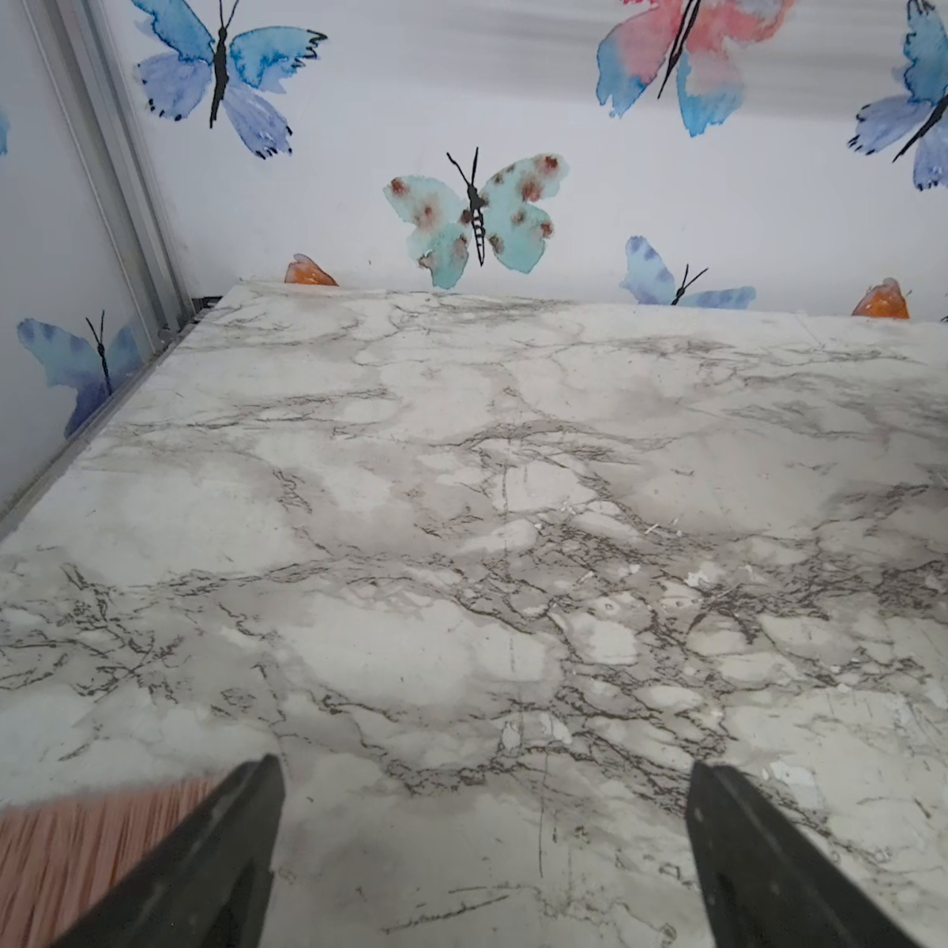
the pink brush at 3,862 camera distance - 6.4 inches
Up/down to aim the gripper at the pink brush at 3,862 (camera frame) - down
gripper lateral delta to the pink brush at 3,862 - left 5.8 inches
